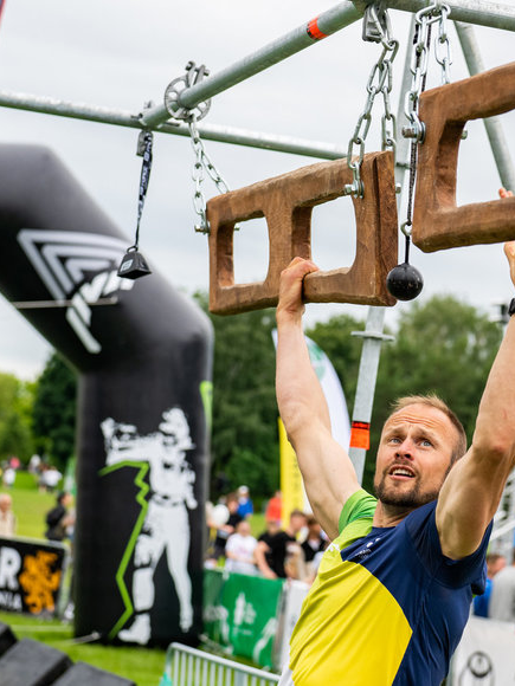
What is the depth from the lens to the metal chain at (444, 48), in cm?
263.1
